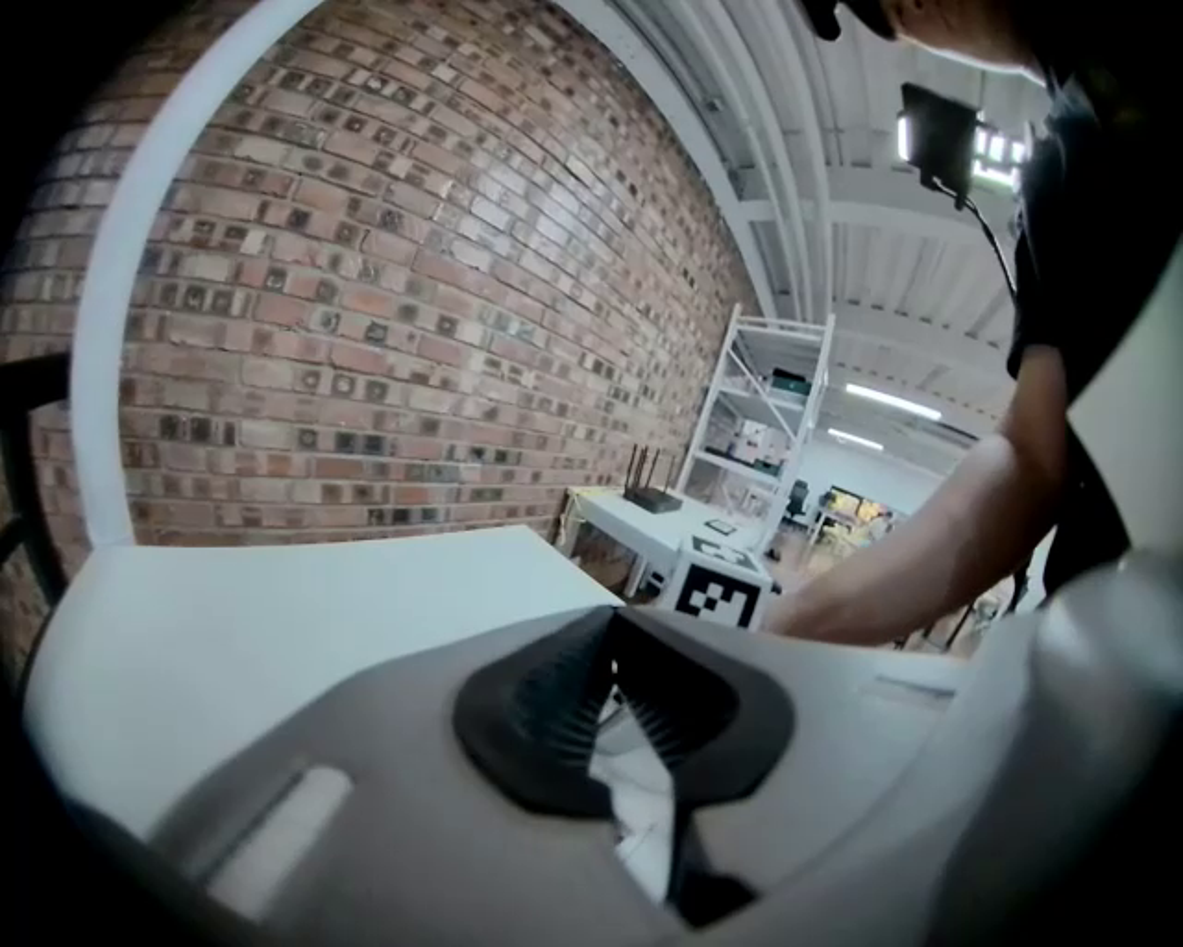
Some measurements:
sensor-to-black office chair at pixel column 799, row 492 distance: 417.1 centimetres
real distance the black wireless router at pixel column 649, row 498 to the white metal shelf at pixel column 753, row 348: 142.2 centimetres
